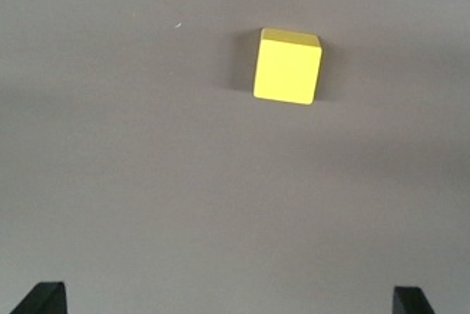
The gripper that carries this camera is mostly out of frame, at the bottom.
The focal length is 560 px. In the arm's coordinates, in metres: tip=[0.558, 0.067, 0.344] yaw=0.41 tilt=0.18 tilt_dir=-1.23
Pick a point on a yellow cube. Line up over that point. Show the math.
Yellow cube: at (288, 53)
Where the gripper would land: (258, 62)
Offset right in the image ≈ 0.024 m
Offset up in the image ≈ 0.007 m
Image right, in the arm's axes = (cos(yaw), sin(yaw)) = (cos(0.41), sin(0.41)) = (0.917, 0.399)
Image up, in the arm's axes = (-sin(yaw), cos(yaw)) = (-0.399, 0.917)
Move = offset right × image right + offset up × image up = 0.024 × (0.917, 0.399) + 0.007 × (-0.399, 0.917) = (0.019, 0.016) m
Goal = tip + move = (0.558, 0.067) + (0.019, 0.016) = (0.577, 0.083) m
Length of the move = √(0.019² + 0.016²) = 0.025 m
Already lined up (within 0.02 m)? 0.025 ≥ 0.02, so no
